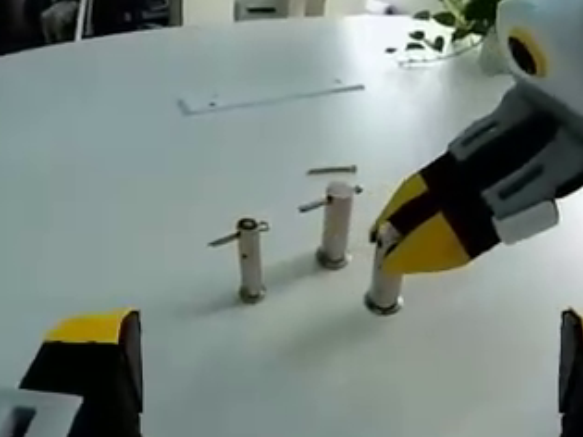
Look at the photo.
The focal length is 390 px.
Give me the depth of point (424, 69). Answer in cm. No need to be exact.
About 73 cm
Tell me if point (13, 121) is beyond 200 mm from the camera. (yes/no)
Yes
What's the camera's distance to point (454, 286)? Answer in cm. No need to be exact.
About 28 cm
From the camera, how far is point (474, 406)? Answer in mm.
About 199 mm
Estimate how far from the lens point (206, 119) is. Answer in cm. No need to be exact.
About 49 cm
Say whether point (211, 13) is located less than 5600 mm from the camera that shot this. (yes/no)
Yes
